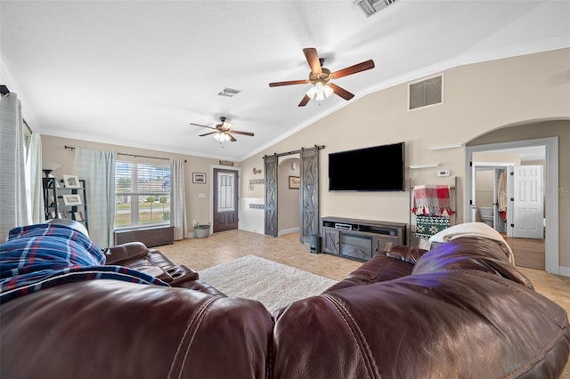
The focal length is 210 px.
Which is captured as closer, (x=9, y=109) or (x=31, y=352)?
(x=31, y=352)

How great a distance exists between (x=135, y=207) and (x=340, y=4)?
220 inches

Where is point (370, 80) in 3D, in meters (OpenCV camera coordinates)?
(1.51, -1.94, 3.77)

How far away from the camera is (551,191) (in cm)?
314

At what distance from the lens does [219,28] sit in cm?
219

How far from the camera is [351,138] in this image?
14.4 ft

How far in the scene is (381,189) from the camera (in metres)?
3.88

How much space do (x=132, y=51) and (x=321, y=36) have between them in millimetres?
2136

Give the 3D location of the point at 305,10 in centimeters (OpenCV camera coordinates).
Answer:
(20, -180, 213)

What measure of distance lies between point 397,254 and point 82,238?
2827mm

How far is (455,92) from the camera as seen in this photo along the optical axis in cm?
324

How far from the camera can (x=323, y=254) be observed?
423cm

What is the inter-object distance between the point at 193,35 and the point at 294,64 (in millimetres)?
1304

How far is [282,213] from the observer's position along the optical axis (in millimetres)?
6184

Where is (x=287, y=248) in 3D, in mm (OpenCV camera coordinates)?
(49, 1309, 4680)

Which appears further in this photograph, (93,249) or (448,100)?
(448,100)

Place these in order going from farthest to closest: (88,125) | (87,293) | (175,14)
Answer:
1. (88,125)
2. (175,14)
3. (87,293)

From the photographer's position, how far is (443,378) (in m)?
0.40

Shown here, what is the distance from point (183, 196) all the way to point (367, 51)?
5164 mm

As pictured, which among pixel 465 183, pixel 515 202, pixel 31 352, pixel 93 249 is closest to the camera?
pixel 31 352

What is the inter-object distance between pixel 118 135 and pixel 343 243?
5182mm

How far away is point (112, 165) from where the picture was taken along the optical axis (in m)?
4.64

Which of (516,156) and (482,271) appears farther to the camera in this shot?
(516,156)
